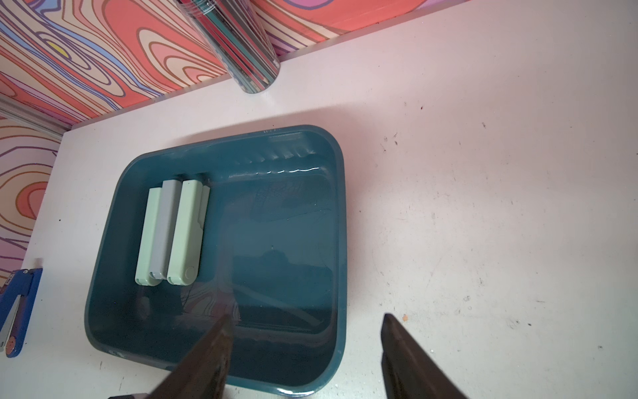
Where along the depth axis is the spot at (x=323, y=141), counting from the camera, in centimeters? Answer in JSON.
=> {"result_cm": 25.7}
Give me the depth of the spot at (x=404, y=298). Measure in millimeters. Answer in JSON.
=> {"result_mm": 244}
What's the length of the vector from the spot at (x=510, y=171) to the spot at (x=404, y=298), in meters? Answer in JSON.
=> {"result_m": 0.175}
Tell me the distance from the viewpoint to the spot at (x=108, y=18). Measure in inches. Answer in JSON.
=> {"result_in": 14.8}
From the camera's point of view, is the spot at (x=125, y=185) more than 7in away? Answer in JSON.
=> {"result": true}
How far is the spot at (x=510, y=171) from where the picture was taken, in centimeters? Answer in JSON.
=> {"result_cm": 24.4}
